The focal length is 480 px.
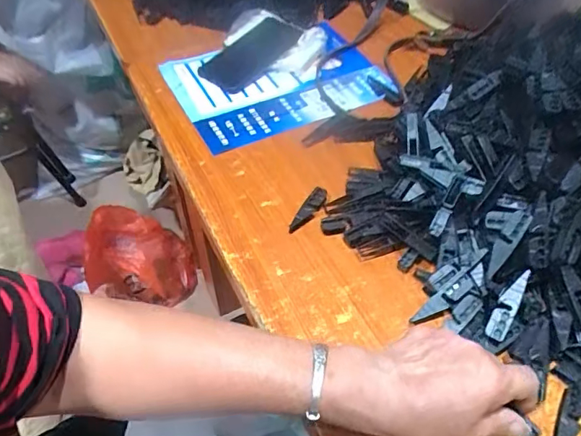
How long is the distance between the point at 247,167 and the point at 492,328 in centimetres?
31.0

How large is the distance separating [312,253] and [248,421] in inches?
7.17

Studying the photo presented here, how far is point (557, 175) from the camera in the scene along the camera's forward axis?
1.388 ft

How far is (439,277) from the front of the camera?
44.4 centimetres

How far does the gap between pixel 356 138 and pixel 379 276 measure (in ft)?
0.651

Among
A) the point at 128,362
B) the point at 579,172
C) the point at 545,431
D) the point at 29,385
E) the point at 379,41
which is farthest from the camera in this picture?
the point at 379,41

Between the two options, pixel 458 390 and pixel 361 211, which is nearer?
pixel 458 390

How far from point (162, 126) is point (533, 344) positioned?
485 mm

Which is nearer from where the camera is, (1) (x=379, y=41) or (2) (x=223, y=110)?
(2) (x=223, y=110)

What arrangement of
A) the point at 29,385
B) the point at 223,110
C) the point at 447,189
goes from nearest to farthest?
the point at 29,385 → the point at 447,189 → the point at 223,110

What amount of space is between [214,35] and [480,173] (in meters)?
0.483

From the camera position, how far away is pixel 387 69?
764mm

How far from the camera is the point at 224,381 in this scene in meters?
0.318

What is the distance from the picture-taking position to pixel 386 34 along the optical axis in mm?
799

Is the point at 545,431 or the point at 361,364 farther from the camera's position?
the point at 545,431

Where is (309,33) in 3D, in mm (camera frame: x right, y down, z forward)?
(29, -276, 717)

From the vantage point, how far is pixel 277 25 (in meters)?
0.745

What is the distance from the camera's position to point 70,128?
1.180 metres

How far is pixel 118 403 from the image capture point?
12.53 inches

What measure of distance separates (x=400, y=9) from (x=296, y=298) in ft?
1.894

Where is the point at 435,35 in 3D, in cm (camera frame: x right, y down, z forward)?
(23.1, -29.0, 76.2)

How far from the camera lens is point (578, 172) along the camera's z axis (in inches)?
16.55

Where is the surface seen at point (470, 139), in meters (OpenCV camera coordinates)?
(0.182, -0.079, 0.483)
